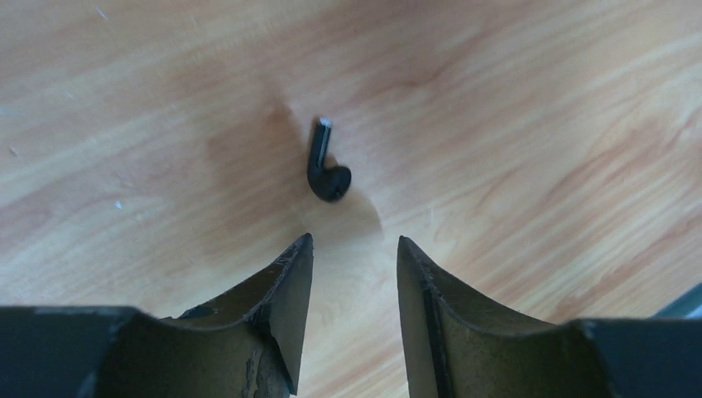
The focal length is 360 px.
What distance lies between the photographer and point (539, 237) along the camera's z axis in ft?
0.664

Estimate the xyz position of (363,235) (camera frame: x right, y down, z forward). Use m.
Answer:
(0.002, 0.015, 0.161)

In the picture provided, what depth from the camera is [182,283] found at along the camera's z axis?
0.460 feet

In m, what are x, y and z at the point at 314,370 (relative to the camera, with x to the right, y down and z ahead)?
(-0.021, 0.084, 0.179)

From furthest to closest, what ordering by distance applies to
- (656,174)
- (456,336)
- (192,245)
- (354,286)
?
1. (656,174)
2. (354,286)
3. (192,245)
4. (456,336)

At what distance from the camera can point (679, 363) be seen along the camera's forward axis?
1.27 inches

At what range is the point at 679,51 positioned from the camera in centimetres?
19.0

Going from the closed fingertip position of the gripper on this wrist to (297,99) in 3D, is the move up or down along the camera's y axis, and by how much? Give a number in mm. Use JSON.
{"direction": "up", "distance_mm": 55}

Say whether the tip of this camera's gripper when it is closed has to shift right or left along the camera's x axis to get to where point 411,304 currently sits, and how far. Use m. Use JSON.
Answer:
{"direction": "right", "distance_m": 0.019}

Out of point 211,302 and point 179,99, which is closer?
point 211,302

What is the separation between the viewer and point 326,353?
0.178m

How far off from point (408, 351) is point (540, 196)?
4.72 inches

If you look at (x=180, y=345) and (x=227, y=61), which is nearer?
(x=180, y=345)

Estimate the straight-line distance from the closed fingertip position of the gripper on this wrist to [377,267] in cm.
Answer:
2.7

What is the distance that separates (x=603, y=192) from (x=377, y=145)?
15.0 cm

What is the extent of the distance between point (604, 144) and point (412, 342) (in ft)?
0.534

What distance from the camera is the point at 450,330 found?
0.232 feet

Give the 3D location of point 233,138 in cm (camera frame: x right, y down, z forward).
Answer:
(-4.5, -2.3, 12.8)

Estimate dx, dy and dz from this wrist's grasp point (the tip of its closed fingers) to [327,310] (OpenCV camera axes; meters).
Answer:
(-0.013, 0.034, 0.020)

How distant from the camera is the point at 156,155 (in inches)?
4.80

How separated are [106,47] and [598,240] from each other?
265 millimetres

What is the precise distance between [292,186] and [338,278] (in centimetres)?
5.0

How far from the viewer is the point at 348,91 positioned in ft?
0.448

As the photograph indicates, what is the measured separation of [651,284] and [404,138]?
245mm

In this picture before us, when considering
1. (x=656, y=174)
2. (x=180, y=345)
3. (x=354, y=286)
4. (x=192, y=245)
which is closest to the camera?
(x=180, y=345)

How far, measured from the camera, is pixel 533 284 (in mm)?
216

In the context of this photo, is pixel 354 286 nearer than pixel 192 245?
No
